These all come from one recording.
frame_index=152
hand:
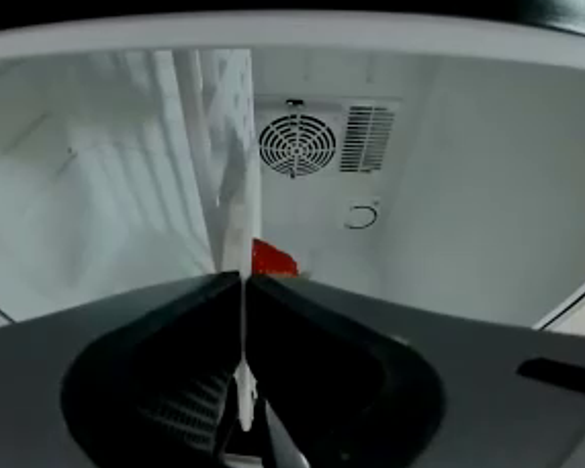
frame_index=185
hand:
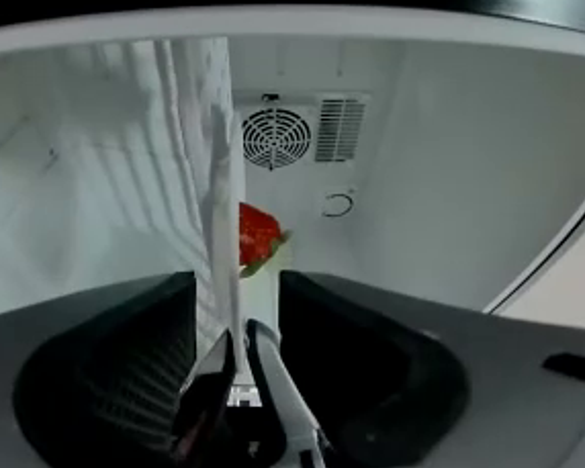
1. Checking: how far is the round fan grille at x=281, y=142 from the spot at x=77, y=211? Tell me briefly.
Around 0.27m.
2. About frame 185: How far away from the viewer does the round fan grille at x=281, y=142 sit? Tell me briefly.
Close to 0.31m.
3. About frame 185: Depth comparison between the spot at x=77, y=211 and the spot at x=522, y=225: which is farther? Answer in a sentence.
I think the spot at x=77, y=211.
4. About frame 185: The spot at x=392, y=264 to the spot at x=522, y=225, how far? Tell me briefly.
approx 0.19m
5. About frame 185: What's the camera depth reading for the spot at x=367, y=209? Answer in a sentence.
That's 0.42m.
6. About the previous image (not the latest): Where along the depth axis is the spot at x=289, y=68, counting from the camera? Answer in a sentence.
It's 0.24m away.
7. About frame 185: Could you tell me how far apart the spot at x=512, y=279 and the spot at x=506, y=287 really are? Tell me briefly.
Estimated: 0.01m.
